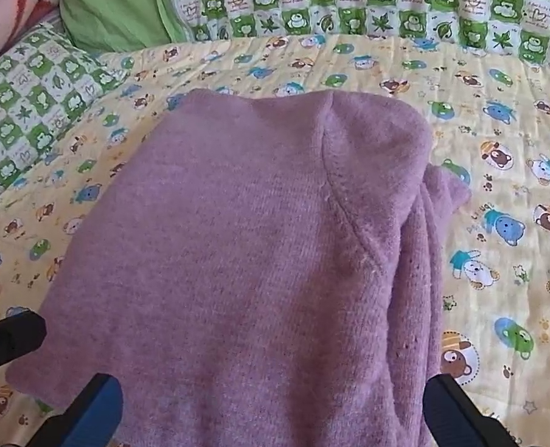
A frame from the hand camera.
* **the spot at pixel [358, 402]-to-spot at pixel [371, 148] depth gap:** 11.2 cm
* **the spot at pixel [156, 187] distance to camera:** 23.6 cm
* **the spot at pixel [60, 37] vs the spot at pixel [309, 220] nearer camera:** the spot at pixel [309, 220]
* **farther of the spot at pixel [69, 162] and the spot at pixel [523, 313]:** the spot at pixel [69, 162]
